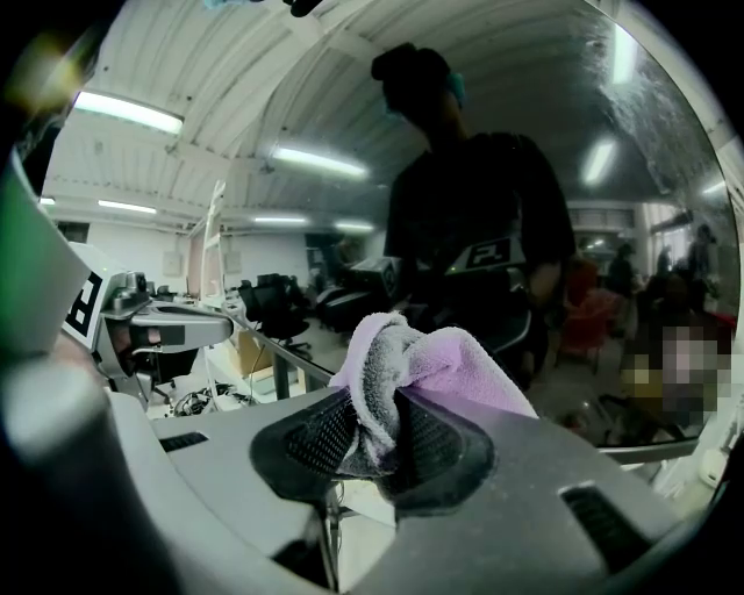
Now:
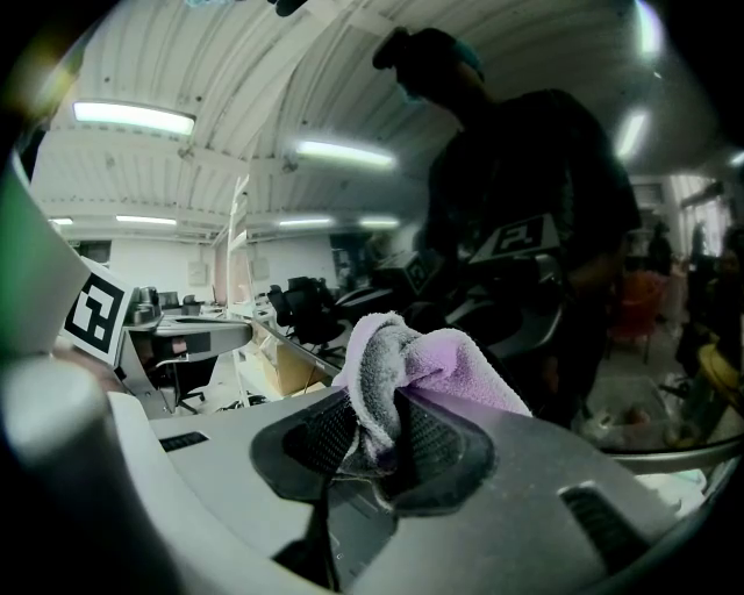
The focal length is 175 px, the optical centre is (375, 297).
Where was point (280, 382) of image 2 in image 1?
[241, 365]
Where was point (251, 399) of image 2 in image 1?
[219, 386]
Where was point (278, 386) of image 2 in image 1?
[239, 368]
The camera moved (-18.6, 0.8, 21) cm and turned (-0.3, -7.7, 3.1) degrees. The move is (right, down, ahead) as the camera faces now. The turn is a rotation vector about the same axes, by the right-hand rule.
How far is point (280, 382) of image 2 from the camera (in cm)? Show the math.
Same point in image 1: (241, 365)
Lens distortion: too large to triangulate
Depth ~ 74.6 cm
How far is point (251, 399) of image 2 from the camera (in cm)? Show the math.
Same point in image 1: (219, 386)
Lens distortion: too large to triangulate
Depth ~ 151.3 cm
